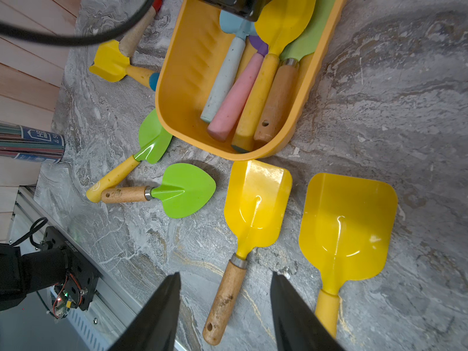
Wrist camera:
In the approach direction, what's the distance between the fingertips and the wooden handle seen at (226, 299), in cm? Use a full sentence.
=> Depth-wise, along the approach, the wooden handle seen at (226, 299) lies in front of the fingers by 6.9 centimeters.
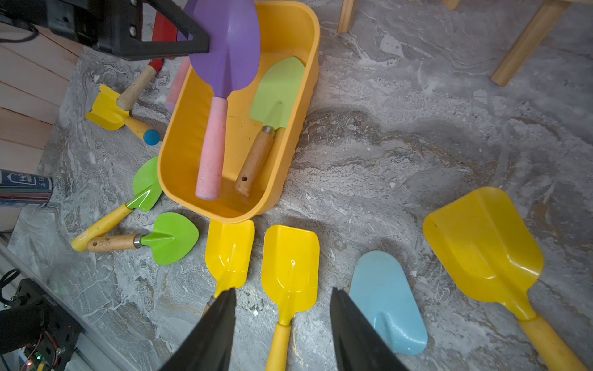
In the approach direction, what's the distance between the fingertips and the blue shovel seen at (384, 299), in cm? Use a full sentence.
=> Depth-wise, along the approach, the blue shovel seen at (384, 299) lies in front of the fingers by 7.5 centimeters.
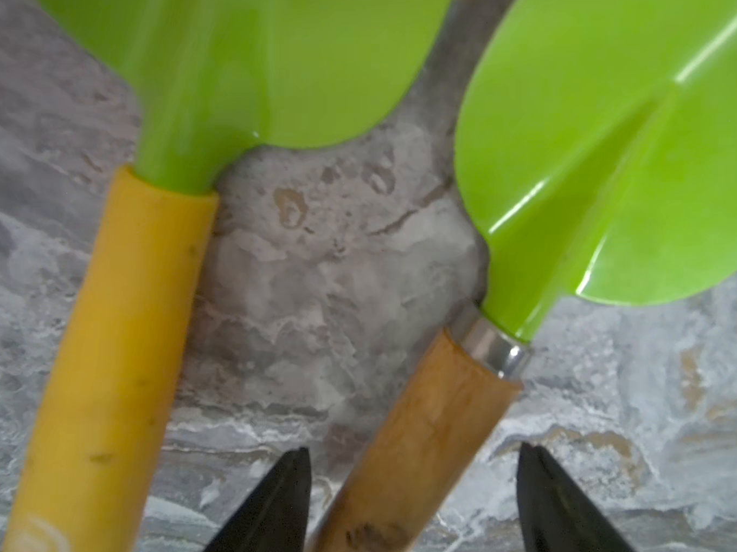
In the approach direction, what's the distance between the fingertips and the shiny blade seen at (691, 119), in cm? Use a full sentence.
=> Depth-wise, along the approach, the shiny blade seen at (691, 119) lies in front of the fingers by 0.9 centimeters.
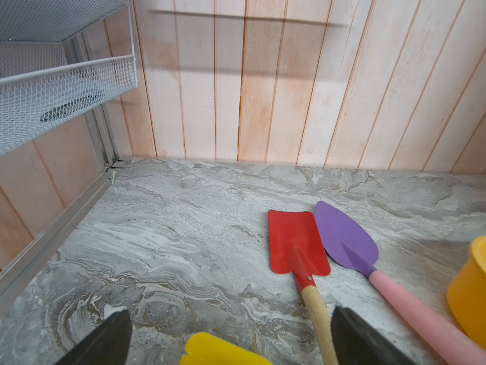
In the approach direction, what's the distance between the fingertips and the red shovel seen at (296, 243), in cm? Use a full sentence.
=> Depth-wise, along the approach, the red shovel seen at (296, 243) lies in front of the fingers by 14.9 centimeters.
